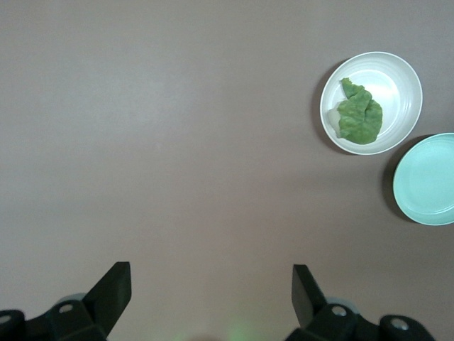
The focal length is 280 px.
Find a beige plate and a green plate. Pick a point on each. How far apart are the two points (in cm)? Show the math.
Beige plate: at (408, 78), depth ≈ 53.7 cm
Green plate: at (429, 181), depth ≈ 58.7 cm
Offset in the image plane ≈ 21.9 cm
Depth offset = 58.7 − 53.7 = 5.0 cm
Total distance = √(offset in the image plane² + depth offset²) = √(21.9² + 5.0²) = 22.5 cm
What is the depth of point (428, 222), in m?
0.593
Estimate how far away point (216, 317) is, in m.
0.678
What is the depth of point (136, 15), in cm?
53.8
